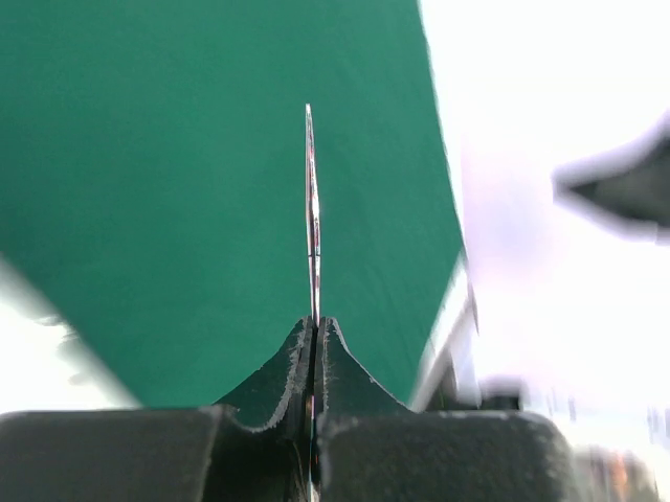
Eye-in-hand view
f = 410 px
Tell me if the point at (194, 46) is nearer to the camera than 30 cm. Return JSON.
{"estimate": true}
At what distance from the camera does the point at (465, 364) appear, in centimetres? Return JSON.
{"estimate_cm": 87.3}
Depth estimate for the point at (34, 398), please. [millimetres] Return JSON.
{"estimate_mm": 185}
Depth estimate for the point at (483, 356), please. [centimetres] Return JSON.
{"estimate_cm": 94.7}
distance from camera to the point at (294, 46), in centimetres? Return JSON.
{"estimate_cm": 32.8}
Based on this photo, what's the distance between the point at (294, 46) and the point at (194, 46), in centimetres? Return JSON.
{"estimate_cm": 10.5}
